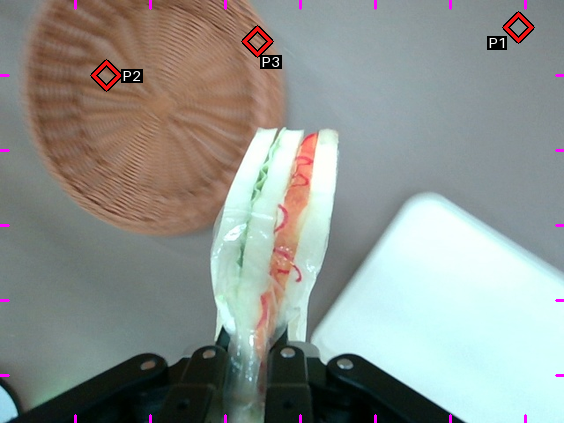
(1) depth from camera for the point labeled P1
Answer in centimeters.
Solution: 37.1 cm
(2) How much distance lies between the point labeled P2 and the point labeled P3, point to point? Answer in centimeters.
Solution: 19.8 cm
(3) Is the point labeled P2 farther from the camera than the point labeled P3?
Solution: yep
